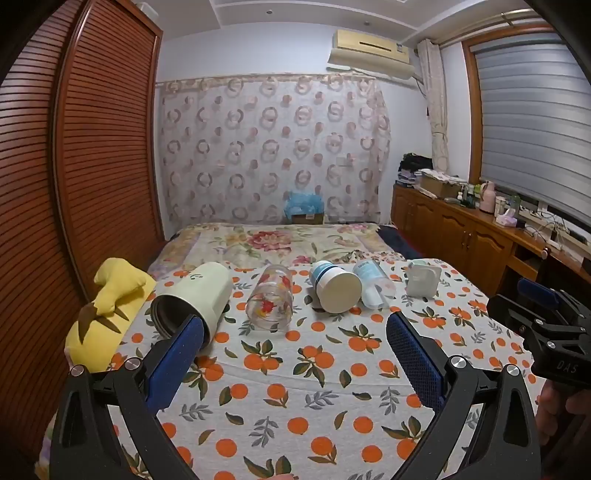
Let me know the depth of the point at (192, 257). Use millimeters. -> approx. 1035 millimeters
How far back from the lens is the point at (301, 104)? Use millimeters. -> approx. 1846 millimeters
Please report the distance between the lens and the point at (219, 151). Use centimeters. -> approx. 194.4 centimeters
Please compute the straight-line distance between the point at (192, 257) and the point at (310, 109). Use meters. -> approx. 1.749 meters
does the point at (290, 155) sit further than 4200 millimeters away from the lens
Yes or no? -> no
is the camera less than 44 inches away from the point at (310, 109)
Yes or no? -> no
